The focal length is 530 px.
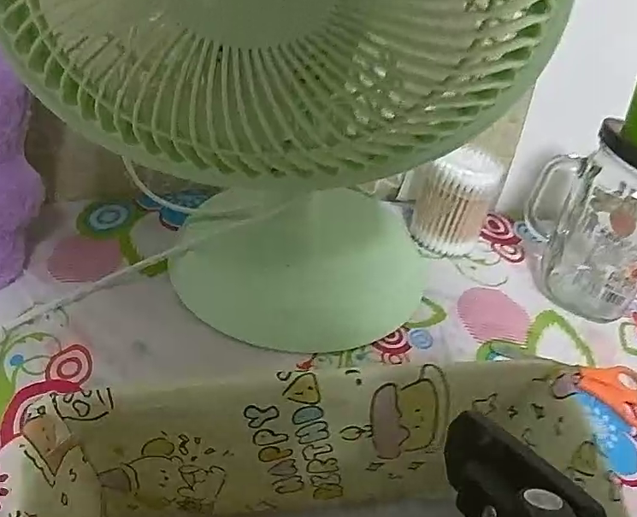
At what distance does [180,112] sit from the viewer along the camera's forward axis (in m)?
0.185

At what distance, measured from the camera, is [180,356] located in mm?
298

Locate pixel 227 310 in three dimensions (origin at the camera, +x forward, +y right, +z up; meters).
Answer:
(0.320, -0.056, -0.032)

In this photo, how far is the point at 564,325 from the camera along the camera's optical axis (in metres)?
0.368

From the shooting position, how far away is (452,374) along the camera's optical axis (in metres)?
0.181

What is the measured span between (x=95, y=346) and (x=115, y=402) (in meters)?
0.160

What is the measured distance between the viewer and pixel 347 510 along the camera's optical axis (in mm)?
217

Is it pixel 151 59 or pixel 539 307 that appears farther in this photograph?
pixel 539 307

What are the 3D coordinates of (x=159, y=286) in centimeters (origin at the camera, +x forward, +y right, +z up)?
(34.2, -10.6, -1.7)

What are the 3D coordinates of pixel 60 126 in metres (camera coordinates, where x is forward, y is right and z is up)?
(0.380, -0.199, 0.118)

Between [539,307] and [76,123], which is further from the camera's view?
[539,307]

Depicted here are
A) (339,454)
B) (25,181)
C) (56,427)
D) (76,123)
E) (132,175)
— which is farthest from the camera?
(132,175)

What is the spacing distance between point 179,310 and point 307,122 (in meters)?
0.183

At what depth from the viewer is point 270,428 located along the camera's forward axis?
0.566 feet

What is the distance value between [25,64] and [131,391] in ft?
0.475

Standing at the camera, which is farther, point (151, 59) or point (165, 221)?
point (165, 221)

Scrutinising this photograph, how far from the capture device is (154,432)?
16.3 centimetres

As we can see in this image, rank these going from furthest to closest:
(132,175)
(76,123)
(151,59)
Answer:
(132,175) → (76,123) → (151,59)

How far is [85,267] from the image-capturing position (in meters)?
0.351

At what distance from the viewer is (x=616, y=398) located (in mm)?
317

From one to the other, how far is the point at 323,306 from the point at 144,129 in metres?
0.167

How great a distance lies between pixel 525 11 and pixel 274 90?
96mm

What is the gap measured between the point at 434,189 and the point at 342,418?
24.6 centimetres
